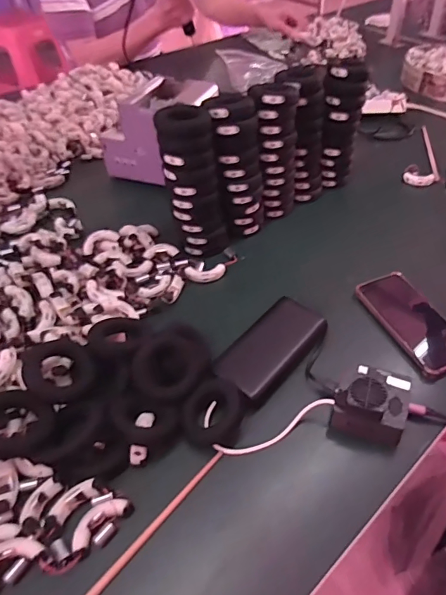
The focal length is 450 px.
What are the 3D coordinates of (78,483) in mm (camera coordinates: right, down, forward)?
(-137, 179, 438)

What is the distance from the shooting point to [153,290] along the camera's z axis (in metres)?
0.63

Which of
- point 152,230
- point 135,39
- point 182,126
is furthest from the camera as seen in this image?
point 135,39

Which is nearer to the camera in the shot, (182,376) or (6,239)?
(182,376)

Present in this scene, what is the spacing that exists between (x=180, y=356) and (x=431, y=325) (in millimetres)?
330

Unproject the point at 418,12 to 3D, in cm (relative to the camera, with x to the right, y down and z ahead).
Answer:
(66.2, -96.0, 147.7)

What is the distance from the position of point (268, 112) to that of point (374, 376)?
1.288ft

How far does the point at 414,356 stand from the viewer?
0.53 meters

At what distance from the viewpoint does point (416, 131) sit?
94.8cm

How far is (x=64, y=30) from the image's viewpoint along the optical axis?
1307mm

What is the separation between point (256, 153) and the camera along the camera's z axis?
0.65 metres

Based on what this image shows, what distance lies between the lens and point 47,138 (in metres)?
0.92

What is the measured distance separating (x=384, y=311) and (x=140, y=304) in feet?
1.08

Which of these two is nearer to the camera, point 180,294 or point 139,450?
point 139,450

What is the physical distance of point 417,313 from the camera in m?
0.57

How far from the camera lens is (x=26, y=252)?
0.69 m

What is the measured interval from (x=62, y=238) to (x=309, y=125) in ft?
1.38

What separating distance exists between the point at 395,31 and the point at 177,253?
1.15m

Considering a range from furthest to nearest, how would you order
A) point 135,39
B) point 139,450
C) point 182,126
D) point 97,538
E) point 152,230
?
point 135,39
point 152,230
point 182,126
point 139,450
point 97,538

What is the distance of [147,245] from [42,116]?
454mm

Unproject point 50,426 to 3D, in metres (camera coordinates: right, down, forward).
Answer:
(-0.175, 0.133, 0.472)

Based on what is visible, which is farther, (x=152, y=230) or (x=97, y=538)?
(x=152, y=230)

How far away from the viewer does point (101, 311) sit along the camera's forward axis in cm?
56.9
